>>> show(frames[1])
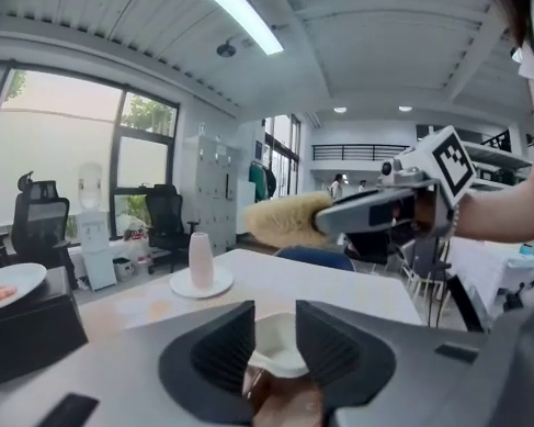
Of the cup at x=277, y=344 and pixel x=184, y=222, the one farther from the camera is pixel x=184, y=222.
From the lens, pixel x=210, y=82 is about 2.22 m away.
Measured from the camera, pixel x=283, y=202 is 0.17 m away.
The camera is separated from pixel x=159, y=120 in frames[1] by 2.16 m.
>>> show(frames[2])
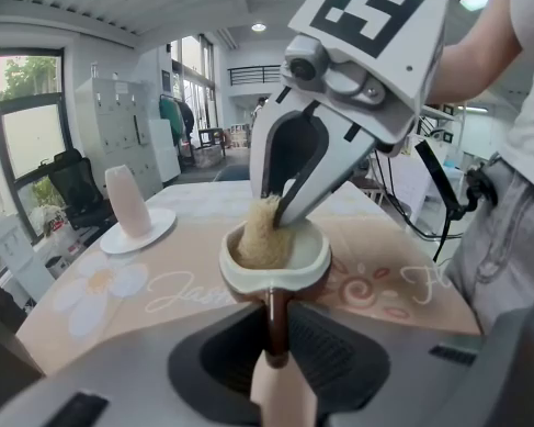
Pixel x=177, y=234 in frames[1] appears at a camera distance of 2.10 m.
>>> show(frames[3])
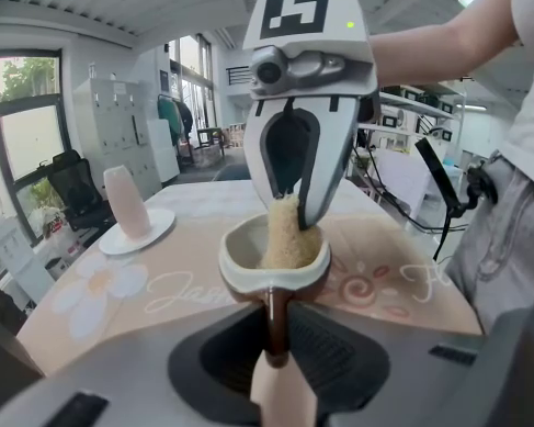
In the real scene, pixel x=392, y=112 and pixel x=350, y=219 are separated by 2.61 m, point to point.
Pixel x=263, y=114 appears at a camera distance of 0.13 m.
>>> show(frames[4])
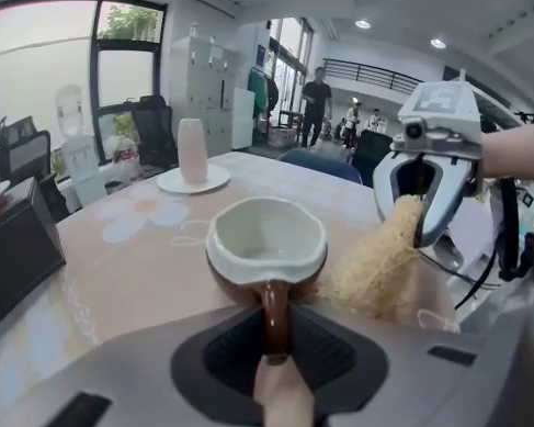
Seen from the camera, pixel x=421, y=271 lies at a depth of 0.17 m.
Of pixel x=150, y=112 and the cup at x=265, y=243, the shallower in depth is the cup at x=265, y=243.
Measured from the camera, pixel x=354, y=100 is 3.93 m away.
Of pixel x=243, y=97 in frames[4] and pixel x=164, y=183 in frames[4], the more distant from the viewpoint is pixel x=243, y=97 in frames[4].
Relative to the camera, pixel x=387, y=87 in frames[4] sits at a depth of 3.42 m.
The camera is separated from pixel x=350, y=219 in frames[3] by 0.28 m.
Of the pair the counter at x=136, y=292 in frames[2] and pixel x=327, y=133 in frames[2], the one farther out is the counter at x=136, y=292 in frames[2].
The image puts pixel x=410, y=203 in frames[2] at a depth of 1.19 m.
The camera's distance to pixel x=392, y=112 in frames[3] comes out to 1.77 m.
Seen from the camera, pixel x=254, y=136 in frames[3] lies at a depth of 0.14 m.
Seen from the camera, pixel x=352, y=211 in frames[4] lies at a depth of 0.30 m.
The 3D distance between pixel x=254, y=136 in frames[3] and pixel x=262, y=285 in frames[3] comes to 0.12 m.
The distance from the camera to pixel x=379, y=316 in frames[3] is 0.12 m.
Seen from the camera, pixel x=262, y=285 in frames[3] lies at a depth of 0.10 m.
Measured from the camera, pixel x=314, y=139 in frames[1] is 4.62 m away.
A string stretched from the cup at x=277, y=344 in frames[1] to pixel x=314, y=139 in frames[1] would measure 5.23 m.
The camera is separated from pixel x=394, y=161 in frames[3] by 1.38 m.
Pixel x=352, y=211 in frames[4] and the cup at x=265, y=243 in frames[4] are 0.23 m apart.
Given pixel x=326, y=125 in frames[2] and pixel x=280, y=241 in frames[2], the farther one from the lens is pixel x=280, y=241 in frames[2].
